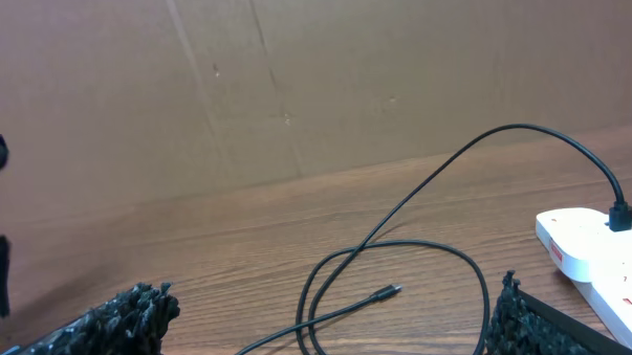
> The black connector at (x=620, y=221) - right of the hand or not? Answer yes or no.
yes
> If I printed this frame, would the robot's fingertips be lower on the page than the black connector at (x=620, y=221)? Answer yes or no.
yes
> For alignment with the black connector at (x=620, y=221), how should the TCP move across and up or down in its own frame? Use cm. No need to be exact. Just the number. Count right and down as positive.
(22, 7)
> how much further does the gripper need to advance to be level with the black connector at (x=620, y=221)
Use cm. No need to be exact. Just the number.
15
